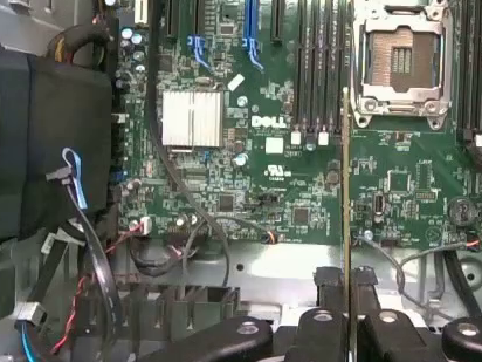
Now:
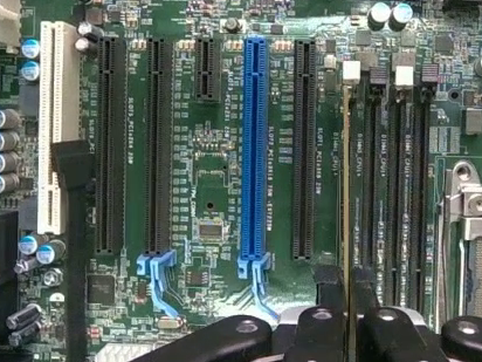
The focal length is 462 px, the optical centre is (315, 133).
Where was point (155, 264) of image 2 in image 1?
[197, 39]
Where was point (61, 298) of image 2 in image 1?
[142, 68]
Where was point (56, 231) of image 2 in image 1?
[144, 22]
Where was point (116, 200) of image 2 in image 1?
[175, 11]
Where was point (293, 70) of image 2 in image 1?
out of view
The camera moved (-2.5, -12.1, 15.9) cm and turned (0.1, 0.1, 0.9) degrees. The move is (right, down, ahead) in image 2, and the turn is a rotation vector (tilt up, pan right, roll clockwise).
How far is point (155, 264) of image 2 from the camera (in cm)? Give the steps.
Match in image 1: (197, 39)
Lens distortion: small
Corrected for the turn = (197, 39) rotated by (-0.1, -0.1, -0.9) degrees = (195, 42)
Parallax in y = 42 - 264 = -222 px
Pixels from centre = 42 - 133 = -91 px
Depth = (focal length * move down - pixels from centre * move ahead) / parallax = (462 * (-12.1) - (-91) * 15.9) / (-222) = (-5590.2 - (-1446.9)) / (-222) = -4143.3 / (-222) = 18.7 cm
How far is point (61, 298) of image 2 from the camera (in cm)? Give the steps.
Match in image 1: (142, 68)
Lens distortion: small
Corrected for the turn = (142, 68) rotated by (-0.1, -0.1, -0.9) degrees = (140, 72)
Parallax in y = 72 - 298 = -226 px
Pixels from centre = 72 - 133 = -61 px
Depth = (focal length * move down - pixels from centre * move ahead) / parallax = (462 * (-12.1) - (-61) * 15.9) / (-226) = (-5590.2 - (-969.9)) / (-226) = -4620.3 / (-226) = 20.4 cm
